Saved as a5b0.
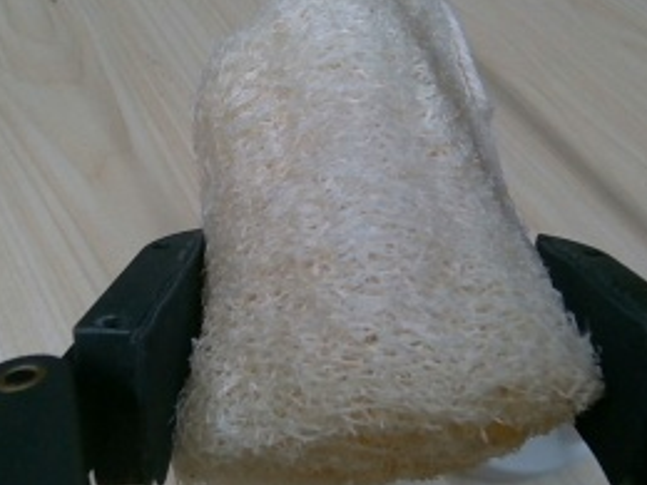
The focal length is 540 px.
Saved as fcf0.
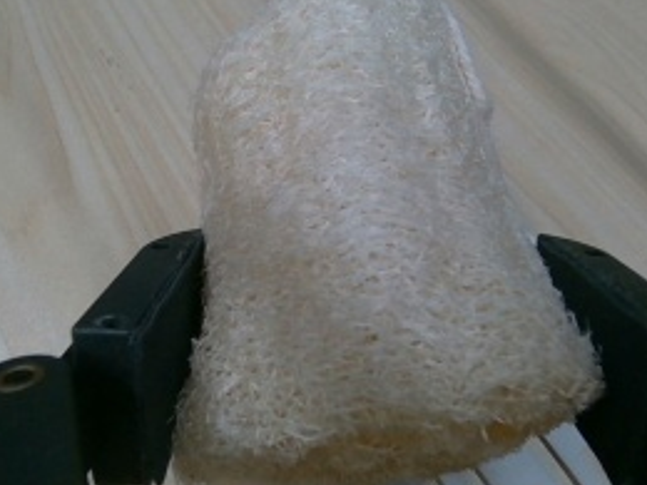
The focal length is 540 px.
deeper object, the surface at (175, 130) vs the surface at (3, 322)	The surface at (175, 130).
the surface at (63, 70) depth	173 millimetres.
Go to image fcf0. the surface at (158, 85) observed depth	173 millimetres.
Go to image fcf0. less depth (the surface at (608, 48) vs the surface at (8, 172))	The surface at (8, 172).
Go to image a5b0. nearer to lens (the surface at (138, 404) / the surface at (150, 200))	The surface at (138, 404).
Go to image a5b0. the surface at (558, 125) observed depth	239 millimetres.
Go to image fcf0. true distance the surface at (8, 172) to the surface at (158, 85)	52 millimetres.
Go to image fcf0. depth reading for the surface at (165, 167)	160 millimetres.
